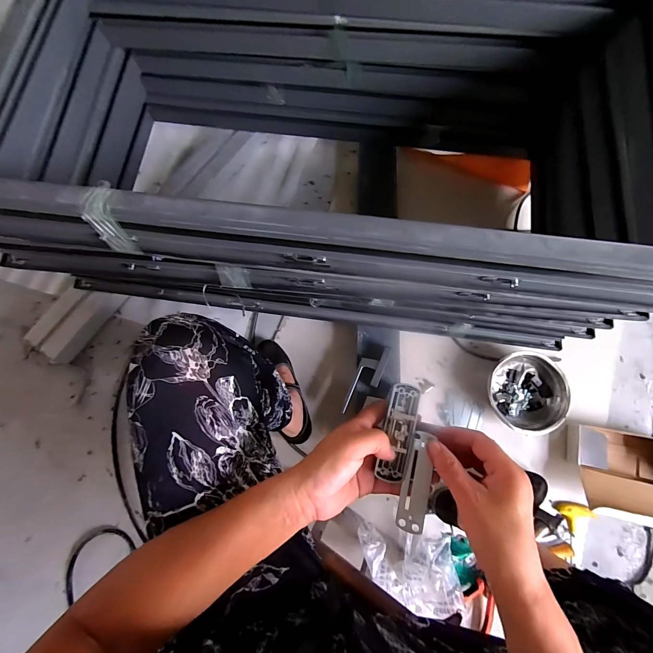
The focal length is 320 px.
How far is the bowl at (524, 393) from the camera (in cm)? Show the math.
Opposite edges: (529, 351), (529, 435)
Real size ≈ 20.1 cm
Size in pixels = 435 - 351 = 84 px
Distance = focal length * real size / size in pixels = 320 * 20.1 / 84 = 76.6 cm
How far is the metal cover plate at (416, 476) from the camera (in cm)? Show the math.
Opposite edges: (426, 432), (408, 532)
Real size ≈ 10.3 cm
Size in pixels = sqrt((426 - 408)^2 + (532 - 432)^2) = 102 px
Distance = focal length * real size / size in pixels = 320 * 10.3 / 102 = 32.3 cm
